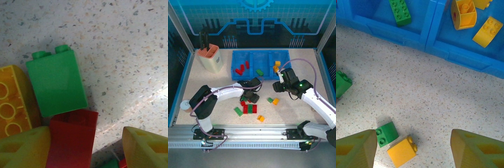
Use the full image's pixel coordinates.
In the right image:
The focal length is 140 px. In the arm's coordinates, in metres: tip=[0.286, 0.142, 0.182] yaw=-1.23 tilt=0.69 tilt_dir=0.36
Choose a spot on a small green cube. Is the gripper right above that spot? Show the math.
Small green cube: pixel (386, 133)
Going straight down, the gripper lands at: (414, 124)
Offset right in the image ~ -0.048 m
Offset up in the image ~ -0.014 m
Image right, in the arm's axes = (cos(yaw), sin(yaw)) = (cos(-1.23), sin(-1.23)) = (0.334, -0.942)
Image up, in the arm's axes = (-sin(yaw), cos(yaw)) = (0.942, 0.334)
Move = offset right * image right + offset up * image up = -0.048 * (0.334, -0.942) + (-0.014) * (0.942, 0.334) = (-0.029, 0.041) m
Goal = tip + move = (0.286, 0.142) + (-0.029, 0.041) = (0.257, 0.183) m
Length of the move = sqrt((-0.029)**2 + 0.041**2) = 0.050 m
Lined up (within 0.02 m)? 0.050 >= 0.02, so no
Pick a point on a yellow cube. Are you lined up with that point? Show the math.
Yellow cube: pixel (402, 151)
Going straight down, the gripper lands at: (414, 124)
Offset right in the image ~ -0.021 m
Offset up in the image ~ -0.040 m
Image right, in the arm's axes = (cos(yaw), sin(yaw)) = (cos(-1.23), sin(-1.23)) = (0.334, -0.942)
Image up, in the arm's axes = (-sin(yaw), cos(yaw)) = (0.942, 0.334)
Move = offset right * image right + offset up * image up = -0.021 * (0.334, -0.942) + (-0.040) * (0.942, 0.334) = (-0.045, 0.006) m
Goal = tip + move = (0.286, 0.142) + (-0.045, 0.006) = (0.241, 0.148) m
Length of the move = sqrt((-0.045)**2 + 0.006**2) = 0.045 m
Lined up (within 0.02 m)? 0.045 >= 0.02, so no
